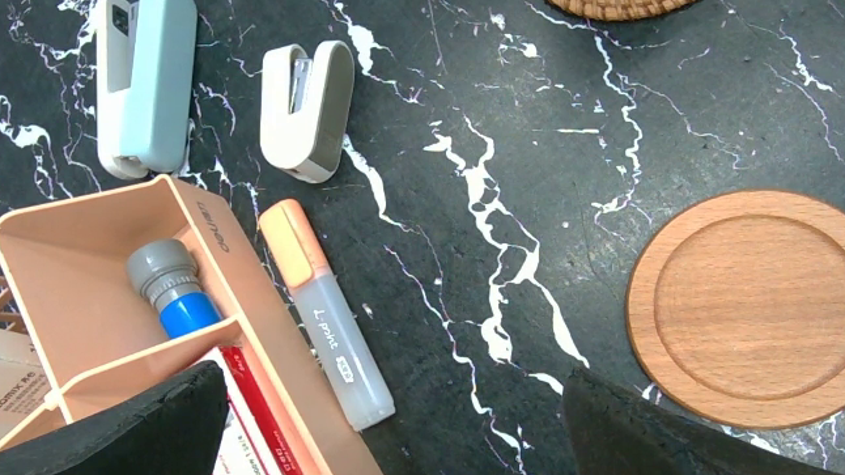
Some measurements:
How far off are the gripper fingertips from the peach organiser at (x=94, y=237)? 7.9 inches.
